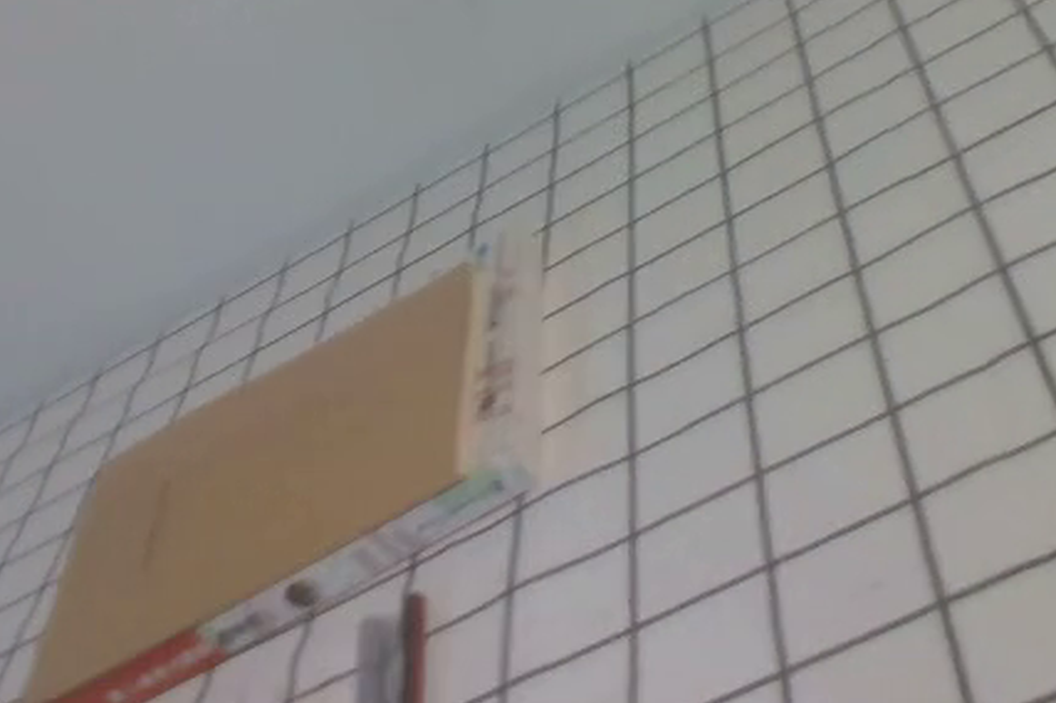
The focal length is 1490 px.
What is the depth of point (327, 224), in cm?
86.5
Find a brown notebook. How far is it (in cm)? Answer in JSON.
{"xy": [268, 498], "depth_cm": 59.4}
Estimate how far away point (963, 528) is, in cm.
40.1
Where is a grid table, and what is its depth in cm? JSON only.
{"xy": [973, 276], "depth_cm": 48.4}
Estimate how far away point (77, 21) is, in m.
0.782
